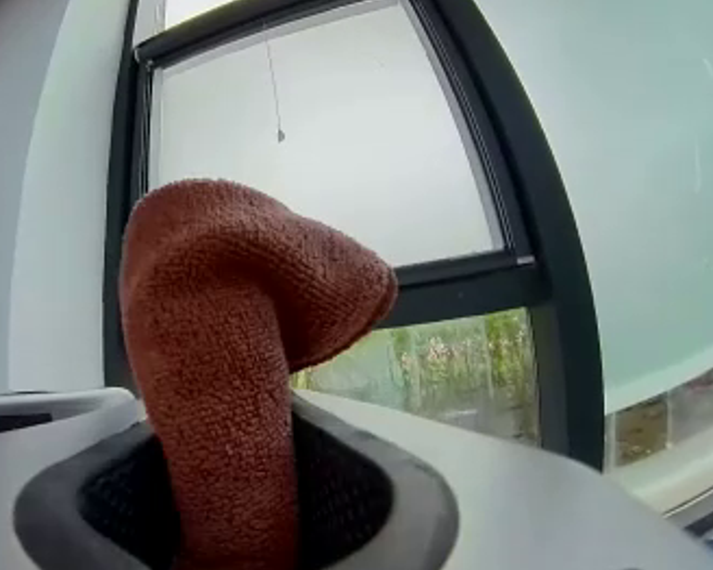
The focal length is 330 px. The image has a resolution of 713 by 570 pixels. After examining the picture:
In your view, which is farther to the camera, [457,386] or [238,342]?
[457,386]

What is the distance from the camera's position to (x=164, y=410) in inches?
2.49

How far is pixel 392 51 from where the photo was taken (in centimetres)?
76.5

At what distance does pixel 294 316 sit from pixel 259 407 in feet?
0.083

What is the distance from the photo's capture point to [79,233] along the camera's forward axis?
1.862ft

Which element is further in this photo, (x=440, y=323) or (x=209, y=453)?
(x=440, y=323)

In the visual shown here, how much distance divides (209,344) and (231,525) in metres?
0.045

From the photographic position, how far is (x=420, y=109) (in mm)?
743

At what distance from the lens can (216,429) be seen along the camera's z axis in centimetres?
6.6

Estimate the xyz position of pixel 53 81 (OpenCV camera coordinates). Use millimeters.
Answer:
(-707, -486, 475)

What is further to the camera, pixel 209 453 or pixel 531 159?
pixel 531 159

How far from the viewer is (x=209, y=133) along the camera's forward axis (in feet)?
2.547

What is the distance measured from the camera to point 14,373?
0.388m

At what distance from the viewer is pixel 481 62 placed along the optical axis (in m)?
0.642

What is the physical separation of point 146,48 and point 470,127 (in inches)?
39.52

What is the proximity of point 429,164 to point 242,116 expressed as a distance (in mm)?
499

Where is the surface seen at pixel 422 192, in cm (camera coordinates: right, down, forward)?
(14.9, -19.6, 72.4)

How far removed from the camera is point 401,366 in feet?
2.378

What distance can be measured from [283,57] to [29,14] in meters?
0.978

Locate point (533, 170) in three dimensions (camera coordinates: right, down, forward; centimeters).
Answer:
(34.7, -20.1, 61.3)

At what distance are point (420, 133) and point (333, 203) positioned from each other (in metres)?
0.262
